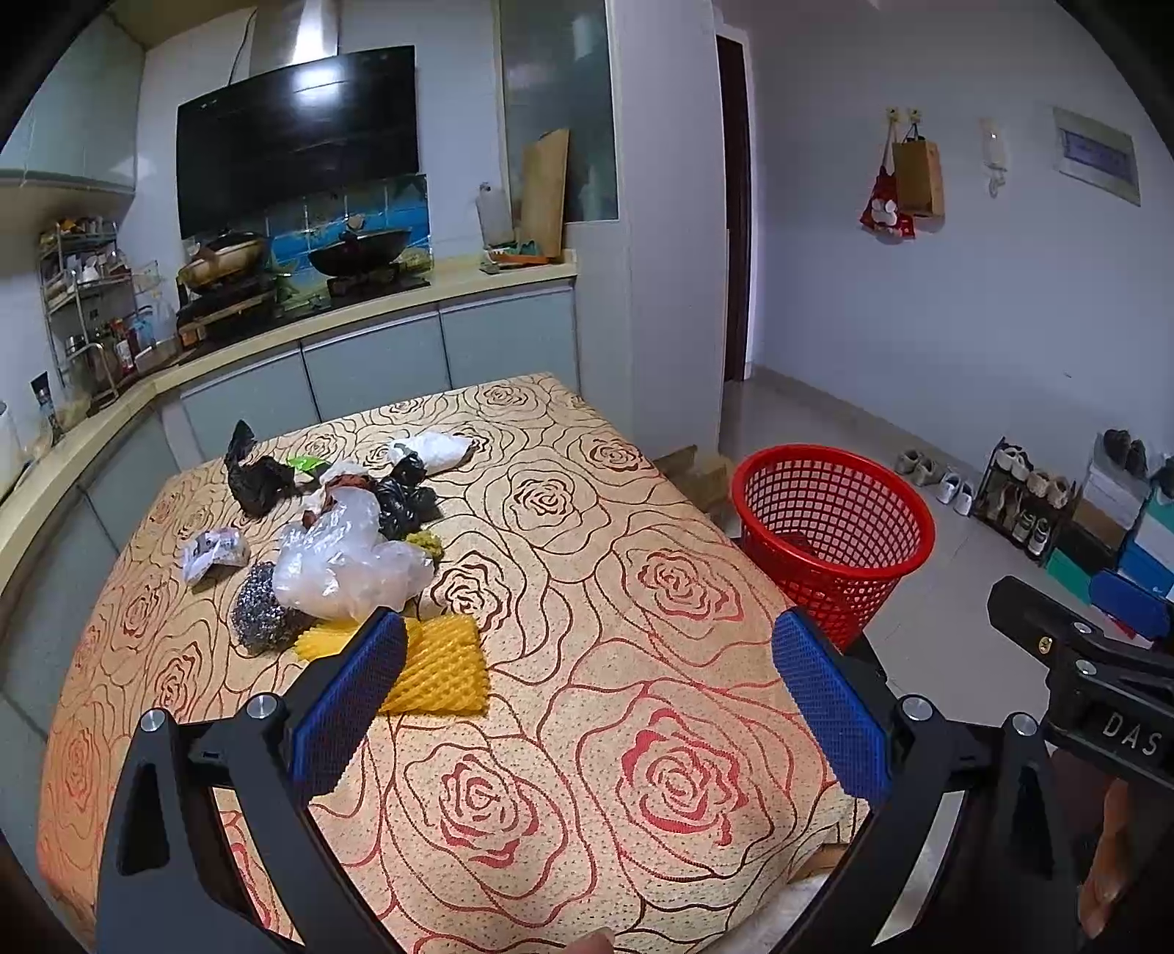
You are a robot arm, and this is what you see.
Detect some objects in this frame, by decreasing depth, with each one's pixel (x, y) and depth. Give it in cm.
- shoe: [927, 472]; 144.6 cm
- shoe: [950, 485]; 134.9 cm
- shoe: [963, 501]; 129.6 cm
- wooden cutting board: [544, 161]; 104.3 cm
- black wok: [355, 255]; 97.6 cm
- red plastic basket: [837, 530]; 47.1 cm
- white plastic bag: [439, 452]; 42.9 cm
- black plastic bag: [257, 486]; 37.9 cm
- black plastic bag: [404, 510]; 34.6 cm
- yellow foam net: [445, 671]; 22.0 cm
- white plastic bag: [342, 566]; 21.6 cm

